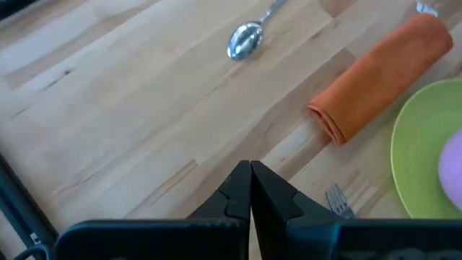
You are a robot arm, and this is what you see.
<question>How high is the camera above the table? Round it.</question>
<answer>12 inches.</answer>
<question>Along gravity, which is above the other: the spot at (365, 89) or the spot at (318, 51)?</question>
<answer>The spot at (365, 89).</answer>
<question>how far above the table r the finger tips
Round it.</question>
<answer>8 inches.</answer>
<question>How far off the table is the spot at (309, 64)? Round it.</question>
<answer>0 inches.</answer>
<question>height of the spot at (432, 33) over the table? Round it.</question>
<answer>1 inch.</answer>
